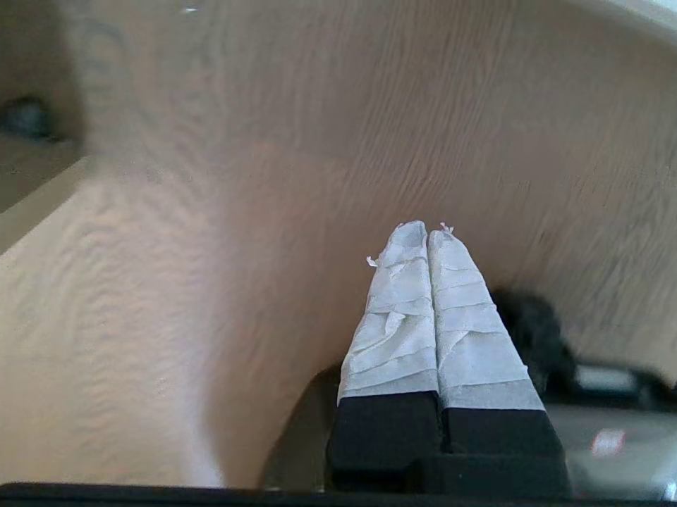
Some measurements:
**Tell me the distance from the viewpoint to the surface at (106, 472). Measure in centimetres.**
66.3

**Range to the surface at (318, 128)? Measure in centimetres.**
49.2

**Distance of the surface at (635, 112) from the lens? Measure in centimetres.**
53.2

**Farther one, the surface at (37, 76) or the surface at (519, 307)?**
surface at (519, 307)

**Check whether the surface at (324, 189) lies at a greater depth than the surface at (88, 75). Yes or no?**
Yes

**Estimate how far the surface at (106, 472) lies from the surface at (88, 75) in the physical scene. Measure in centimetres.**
52.6

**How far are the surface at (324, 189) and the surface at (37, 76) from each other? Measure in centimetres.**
28.2

